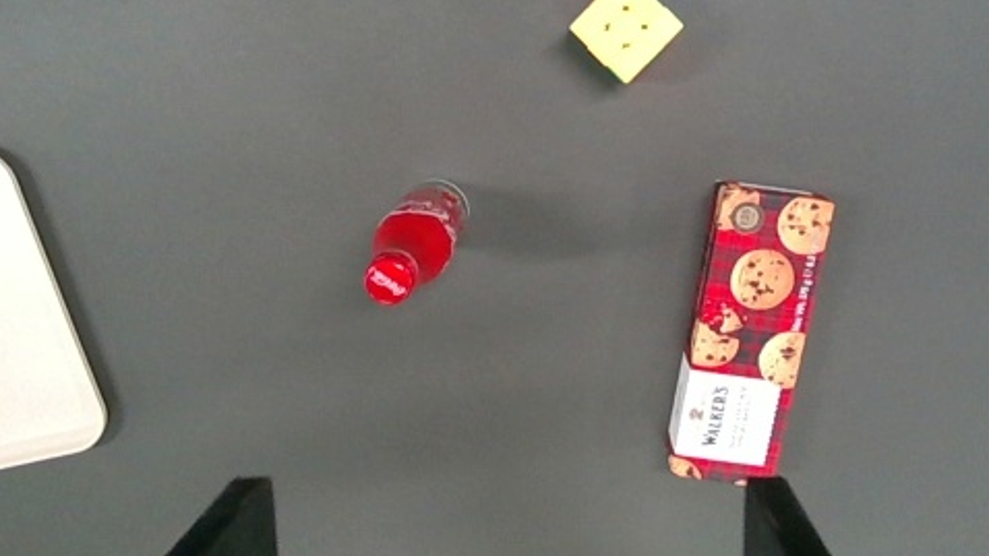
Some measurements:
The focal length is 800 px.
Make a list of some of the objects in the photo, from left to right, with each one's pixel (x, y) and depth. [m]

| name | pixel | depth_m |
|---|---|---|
| red bottle | [414, 242] | 0.490 |
| red cookie box | [764, 251] | 0.595 |

